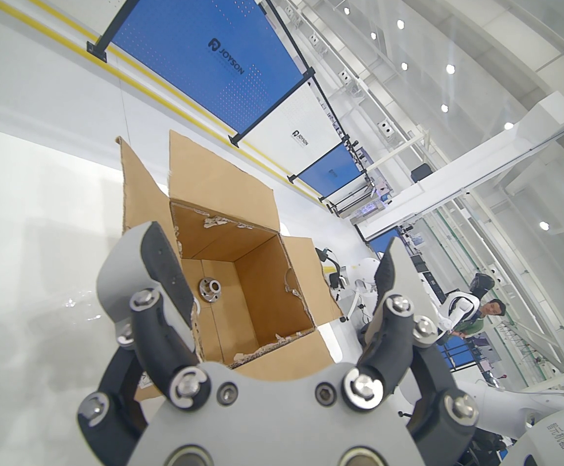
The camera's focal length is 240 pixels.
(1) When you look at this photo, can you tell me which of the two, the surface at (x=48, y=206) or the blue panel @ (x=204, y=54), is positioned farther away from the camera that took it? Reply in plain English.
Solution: Ranking the surface at (x=48, y=206) and the blue panel @ (x=204, y=54) by depth, the farther comes out as the blue panel @ (x=204, y=54).
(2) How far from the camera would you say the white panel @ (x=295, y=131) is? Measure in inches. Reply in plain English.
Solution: Measured from the camera, the white panel @ (x=295, y=131) is 116.3 in away.
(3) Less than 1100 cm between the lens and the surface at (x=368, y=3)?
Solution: Yep
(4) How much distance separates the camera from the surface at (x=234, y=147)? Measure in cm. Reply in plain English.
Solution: Looking through the camera, the surface at (x=234, y=147) is about 274.4 cm away.
